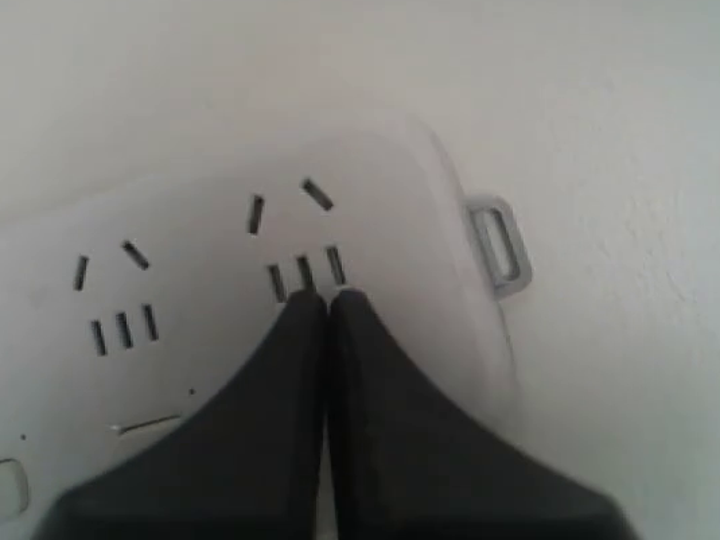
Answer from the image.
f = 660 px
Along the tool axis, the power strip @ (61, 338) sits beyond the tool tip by 22 mm.
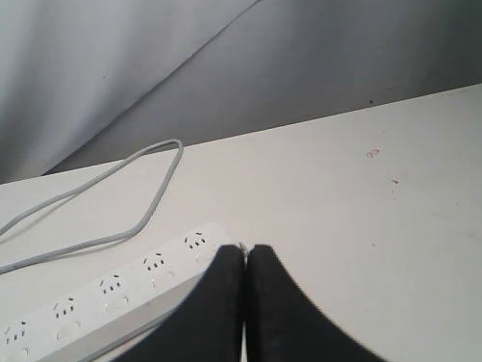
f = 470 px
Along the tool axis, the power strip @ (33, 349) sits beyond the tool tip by 206 mm.
